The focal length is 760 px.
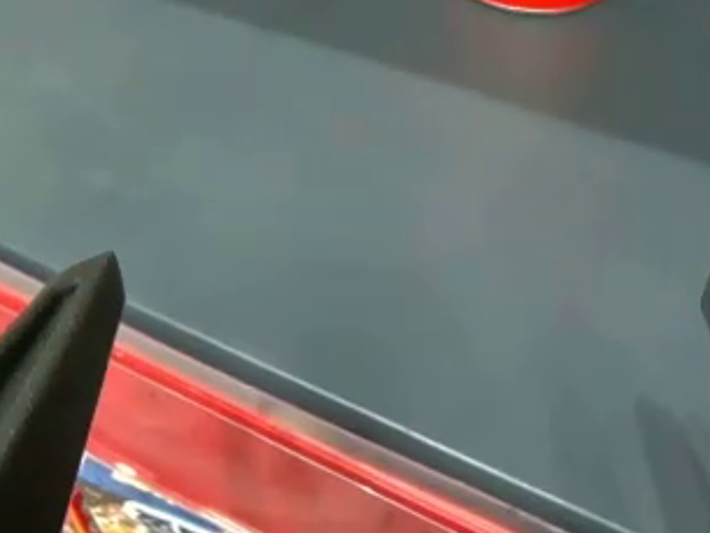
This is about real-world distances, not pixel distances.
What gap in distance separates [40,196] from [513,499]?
147 millimetres

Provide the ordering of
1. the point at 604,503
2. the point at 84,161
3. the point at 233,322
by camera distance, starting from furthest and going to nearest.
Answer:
1. the point at 84,161
2. the point at 233,322
3. the point at 604,503

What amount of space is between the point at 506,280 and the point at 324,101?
0.083 m

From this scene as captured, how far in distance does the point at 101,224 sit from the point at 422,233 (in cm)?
8.4

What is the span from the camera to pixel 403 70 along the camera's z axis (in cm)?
23.8

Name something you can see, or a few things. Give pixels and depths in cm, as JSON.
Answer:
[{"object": "shelf", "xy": [508, 164], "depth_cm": 21.1}]

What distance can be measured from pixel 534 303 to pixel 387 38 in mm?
110

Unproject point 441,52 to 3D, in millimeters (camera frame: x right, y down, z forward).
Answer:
(27, -67, 243)

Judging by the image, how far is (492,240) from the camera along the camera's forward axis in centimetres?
19.4

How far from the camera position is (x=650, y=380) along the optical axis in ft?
0.551

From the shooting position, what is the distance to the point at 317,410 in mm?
165

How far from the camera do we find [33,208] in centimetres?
20.6

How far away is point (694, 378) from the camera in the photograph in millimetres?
168

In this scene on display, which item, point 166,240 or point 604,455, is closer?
point 604,455

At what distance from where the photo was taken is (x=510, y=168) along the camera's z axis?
21.1cm

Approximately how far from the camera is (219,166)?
0.214 m

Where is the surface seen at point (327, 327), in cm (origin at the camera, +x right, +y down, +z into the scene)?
(-0.6, 1.4, 17.9)

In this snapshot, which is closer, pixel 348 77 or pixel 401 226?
pixel 401 226
